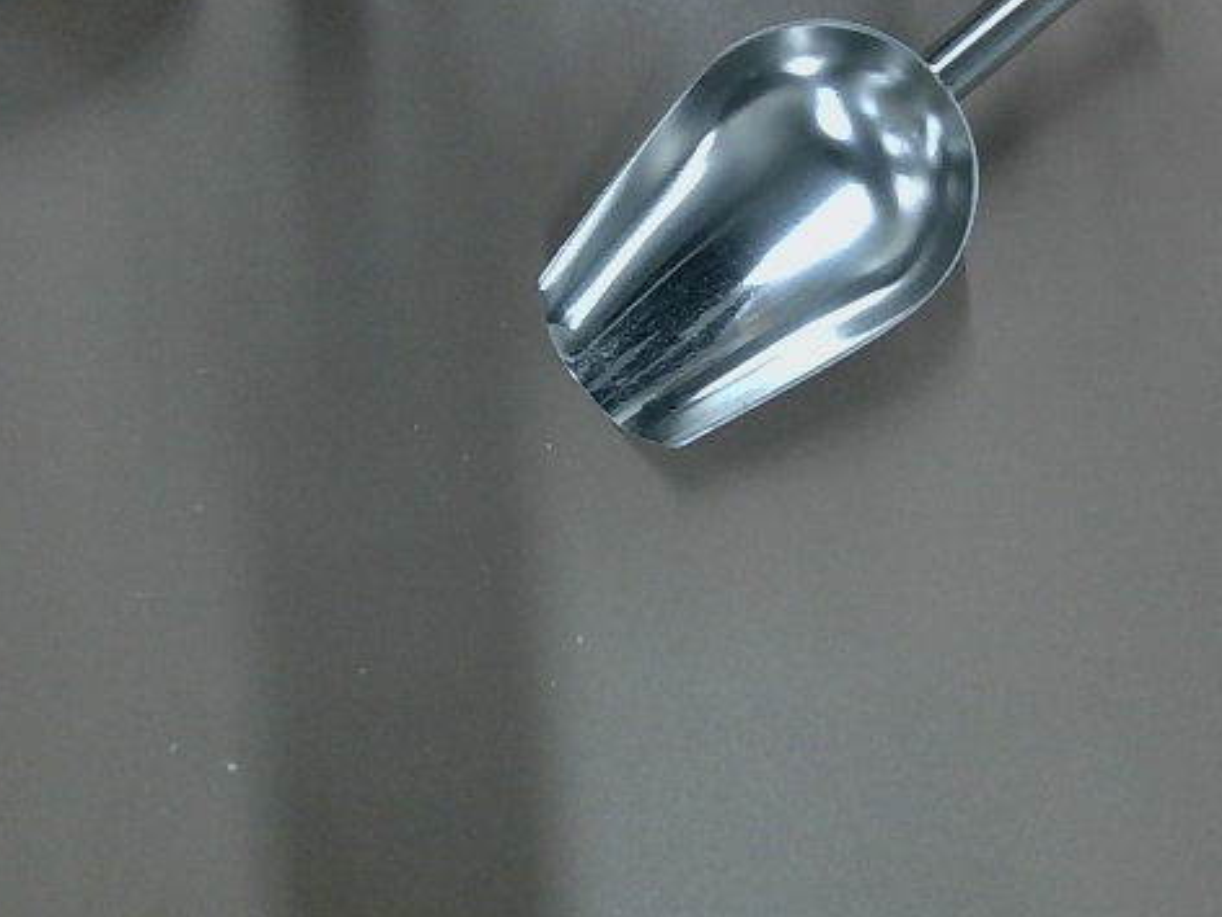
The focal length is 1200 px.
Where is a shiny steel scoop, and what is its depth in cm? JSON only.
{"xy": [788, 213], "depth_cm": 36.8}
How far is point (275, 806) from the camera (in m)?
0.379
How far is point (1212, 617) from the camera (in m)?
0.386
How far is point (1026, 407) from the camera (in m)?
0.391
